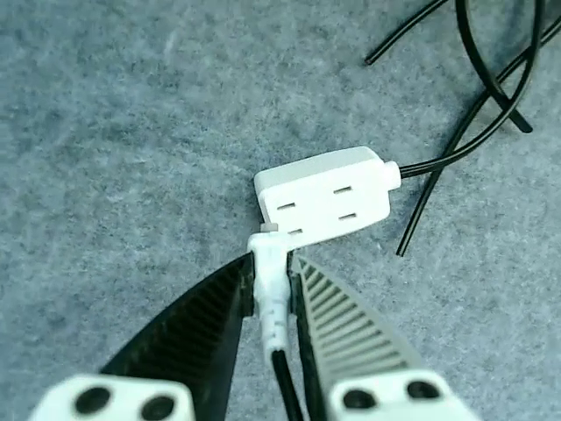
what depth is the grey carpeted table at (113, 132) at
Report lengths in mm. 149
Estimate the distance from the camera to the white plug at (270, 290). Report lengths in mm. 125
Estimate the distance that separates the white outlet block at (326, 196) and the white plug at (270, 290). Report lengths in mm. 45
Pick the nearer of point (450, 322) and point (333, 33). point (333, 33)
